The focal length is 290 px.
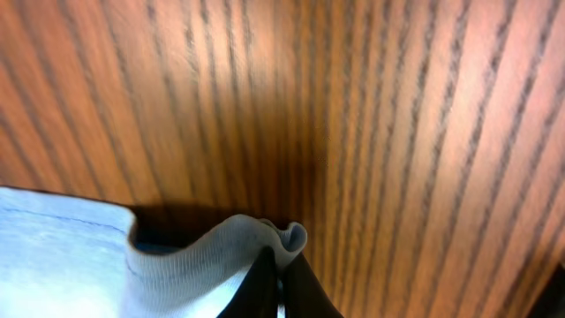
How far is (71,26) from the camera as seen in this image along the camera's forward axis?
0.216 ft

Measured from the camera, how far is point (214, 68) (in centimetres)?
6.8

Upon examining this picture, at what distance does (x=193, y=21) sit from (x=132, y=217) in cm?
6.3

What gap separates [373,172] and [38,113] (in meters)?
0.09

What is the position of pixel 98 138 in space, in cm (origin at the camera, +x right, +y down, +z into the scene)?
(-5.1, -0.5, 7.9)

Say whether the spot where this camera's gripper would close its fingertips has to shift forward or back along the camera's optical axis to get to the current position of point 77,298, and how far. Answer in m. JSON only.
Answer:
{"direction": "forward", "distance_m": 0.020}

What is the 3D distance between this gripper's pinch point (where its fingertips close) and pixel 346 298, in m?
0.03

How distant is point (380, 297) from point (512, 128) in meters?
0.07

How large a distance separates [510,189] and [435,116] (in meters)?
0.03

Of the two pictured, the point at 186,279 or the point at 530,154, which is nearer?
the point at 530,154

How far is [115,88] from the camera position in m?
0.07

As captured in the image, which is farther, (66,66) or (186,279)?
(186,279)

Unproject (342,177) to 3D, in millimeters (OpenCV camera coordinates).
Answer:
(17, 5, 80)

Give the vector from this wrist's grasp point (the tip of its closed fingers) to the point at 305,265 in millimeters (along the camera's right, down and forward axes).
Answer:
(7, -6, -18)

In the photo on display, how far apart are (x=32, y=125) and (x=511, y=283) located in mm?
156

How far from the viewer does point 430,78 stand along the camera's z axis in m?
0.07

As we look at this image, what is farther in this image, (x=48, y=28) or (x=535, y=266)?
(x=535, y=266)

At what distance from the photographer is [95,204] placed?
9.1cm

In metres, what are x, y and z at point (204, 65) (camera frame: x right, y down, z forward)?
(-0.018, -0.022, 0.068)

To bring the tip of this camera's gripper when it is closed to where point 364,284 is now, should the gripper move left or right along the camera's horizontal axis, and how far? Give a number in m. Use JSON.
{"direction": "right", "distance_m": 0.030}

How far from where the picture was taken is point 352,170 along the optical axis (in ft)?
0.26

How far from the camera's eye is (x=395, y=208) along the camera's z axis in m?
0.08

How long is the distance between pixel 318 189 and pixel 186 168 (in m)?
0.04

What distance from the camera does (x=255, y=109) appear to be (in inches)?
2.85

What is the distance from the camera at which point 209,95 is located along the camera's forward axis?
71 millimetres
